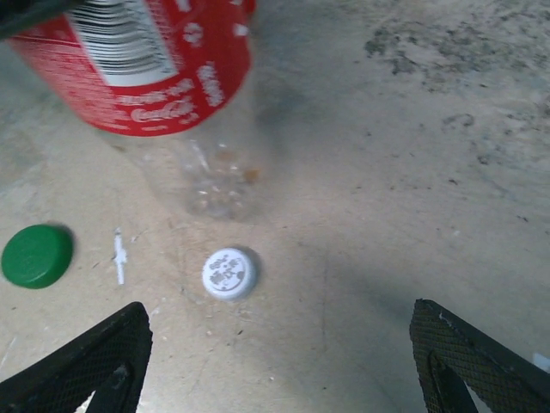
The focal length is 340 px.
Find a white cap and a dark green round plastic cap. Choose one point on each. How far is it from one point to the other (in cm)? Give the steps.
White cap: pixel (229, 274), depth: about 19.0 cm
Dark green round plastic cap: pixel (37, 255), depth: about 20.8 cm
Offset across the image: about 12.3 cm
Depth offset = 20.8 - 19.0 = 1.8 cm
Total distance = sqrt(offset across the image^2 + depth offset^2) = sqrt(12.3^2 + 1.8^2) = 12.4 cm
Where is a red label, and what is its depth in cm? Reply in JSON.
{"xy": [143, 68], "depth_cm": 8.9}
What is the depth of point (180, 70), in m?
0.093
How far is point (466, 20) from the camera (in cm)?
26.2
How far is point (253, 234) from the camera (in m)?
0.211
